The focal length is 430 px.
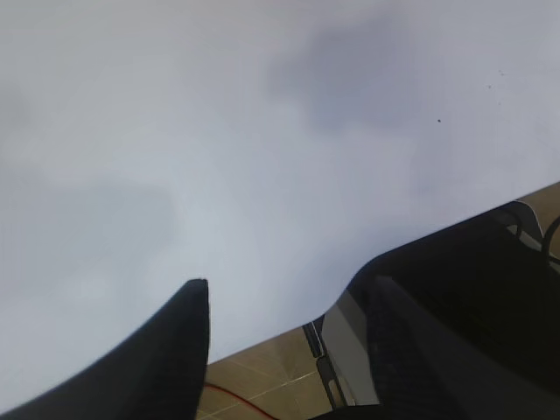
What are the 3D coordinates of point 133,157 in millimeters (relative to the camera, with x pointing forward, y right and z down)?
(287, -98, -26)

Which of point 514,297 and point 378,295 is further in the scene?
point 514,297

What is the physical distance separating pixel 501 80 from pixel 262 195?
0.581 feet

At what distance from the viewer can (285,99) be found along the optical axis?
287mm

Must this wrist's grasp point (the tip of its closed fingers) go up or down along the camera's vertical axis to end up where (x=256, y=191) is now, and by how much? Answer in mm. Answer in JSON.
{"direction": "up", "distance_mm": 35}

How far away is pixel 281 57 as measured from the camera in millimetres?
286

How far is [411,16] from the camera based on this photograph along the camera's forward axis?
0.287 metres

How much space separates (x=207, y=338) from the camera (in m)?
0.116

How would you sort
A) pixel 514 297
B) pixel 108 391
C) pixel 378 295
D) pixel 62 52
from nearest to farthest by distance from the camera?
pixel 108 391
pixel 378 295
pixel 62 52
pixel 514 297

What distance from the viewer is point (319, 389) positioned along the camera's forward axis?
1073 millimetres

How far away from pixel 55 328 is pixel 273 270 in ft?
0.493

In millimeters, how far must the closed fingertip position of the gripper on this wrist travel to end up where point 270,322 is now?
182

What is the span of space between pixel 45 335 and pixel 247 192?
0.166 m

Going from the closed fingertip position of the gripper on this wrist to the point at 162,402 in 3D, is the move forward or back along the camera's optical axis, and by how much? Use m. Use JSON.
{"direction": "back", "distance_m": 0.042}

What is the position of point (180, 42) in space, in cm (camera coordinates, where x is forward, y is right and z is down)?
(28.4, -6.6, -10.1)

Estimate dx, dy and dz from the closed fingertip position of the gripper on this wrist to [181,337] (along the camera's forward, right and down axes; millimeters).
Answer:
(-29, -23, -2)

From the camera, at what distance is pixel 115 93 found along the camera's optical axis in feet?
0.934

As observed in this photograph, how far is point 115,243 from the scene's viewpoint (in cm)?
28.9

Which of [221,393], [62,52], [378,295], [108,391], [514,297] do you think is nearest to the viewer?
[108,391]

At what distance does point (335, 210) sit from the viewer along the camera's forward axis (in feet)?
0.956

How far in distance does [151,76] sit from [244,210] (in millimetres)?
107

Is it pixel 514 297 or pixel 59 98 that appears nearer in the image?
pixel 59 98

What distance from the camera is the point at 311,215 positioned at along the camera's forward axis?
29.1 cm

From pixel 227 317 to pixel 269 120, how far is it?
136 millimetres

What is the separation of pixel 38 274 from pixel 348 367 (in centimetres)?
60.5

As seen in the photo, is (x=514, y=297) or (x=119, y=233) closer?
(x=119, y=233)

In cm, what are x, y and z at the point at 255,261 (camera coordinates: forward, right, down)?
(29.2, -1.7, 4.4)
